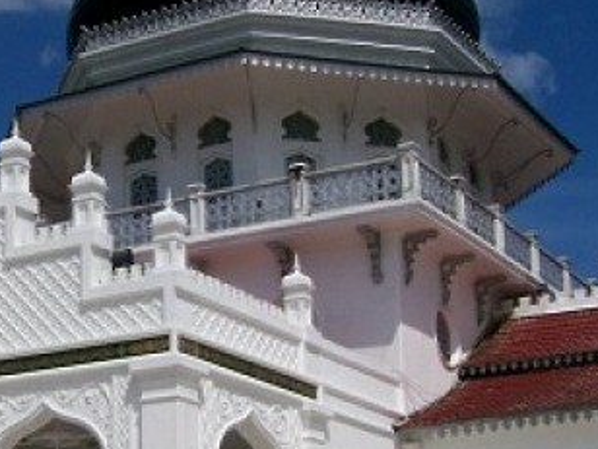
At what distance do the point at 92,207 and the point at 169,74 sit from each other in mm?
5801

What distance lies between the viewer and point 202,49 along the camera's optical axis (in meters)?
23.5

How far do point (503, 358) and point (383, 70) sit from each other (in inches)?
160

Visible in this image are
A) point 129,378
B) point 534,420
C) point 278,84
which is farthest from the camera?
point 278,84

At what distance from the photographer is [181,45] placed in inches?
938

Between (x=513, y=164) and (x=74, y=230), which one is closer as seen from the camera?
(x=74, y=230)

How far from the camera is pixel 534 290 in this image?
2377 cm

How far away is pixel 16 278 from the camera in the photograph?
17.5m

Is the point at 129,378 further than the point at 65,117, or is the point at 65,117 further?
the point at 65,117

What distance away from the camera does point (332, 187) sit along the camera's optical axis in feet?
70.6

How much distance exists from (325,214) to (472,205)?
2254 millimetres

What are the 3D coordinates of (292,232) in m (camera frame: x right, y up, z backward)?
(-0.09, -0.10, -21.51)

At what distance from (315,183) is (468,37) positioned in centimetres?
501

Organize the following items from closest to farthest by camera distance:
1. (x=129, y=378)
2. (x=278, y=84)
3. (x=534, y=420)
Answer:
(x=129, y=378)
(x=534, y=420)
(x=278, y=84)

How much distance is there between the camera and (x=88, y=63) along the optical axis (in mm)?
24425

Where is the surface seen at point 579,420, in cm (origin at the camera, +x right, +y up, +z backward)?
(304, -214, -1938)

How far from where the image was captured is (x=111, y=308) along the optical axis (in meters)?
16.8

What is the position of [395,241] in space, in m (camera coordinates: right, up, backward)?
(1.15, -0.21, -21.35)

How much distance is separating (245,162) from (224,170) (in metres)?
0.43

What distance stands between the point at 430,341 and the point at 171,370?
243 inches

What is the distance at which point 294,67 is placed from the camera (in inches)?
895

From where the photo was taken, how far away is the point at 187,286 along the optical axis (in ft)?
54.6

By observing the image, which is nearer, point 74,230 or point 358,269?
point 74,230
